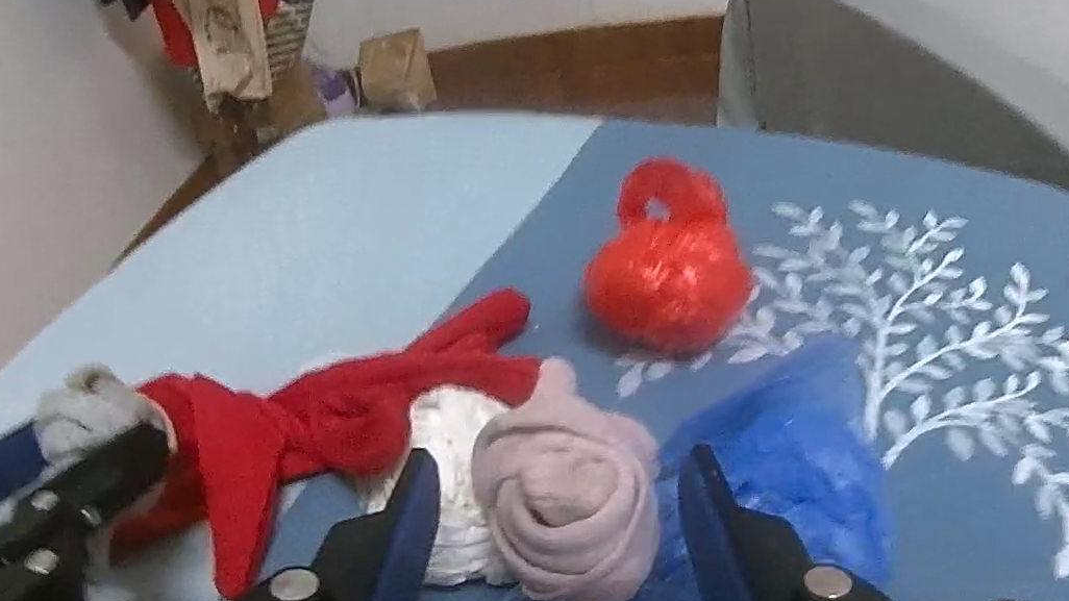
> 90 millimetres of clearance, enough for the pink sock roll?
Yes
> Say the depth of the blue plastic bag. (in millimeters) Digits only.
125
